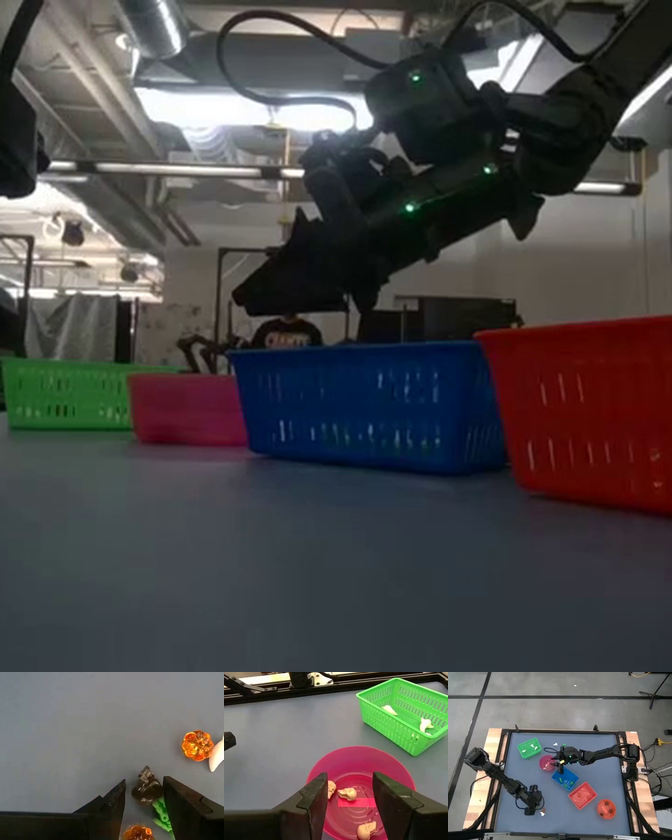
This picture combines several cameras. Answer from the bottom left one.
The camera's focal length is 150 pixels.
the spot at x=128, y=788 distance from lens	11.0cm
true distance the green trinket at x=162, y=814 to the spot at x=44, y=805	8.0cm
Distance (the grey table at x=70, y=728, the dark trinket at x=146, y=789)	7.0cm
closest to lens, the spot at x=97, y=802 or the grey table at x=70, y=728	the spot at x=97, y=802
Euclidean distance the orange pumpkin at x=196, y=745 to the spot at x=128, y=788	6.1cm
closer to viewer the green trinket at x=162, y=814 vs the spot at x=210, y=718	the green trinket at x=162, y=814
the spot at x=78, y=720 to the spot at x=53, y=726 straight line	1.8cm
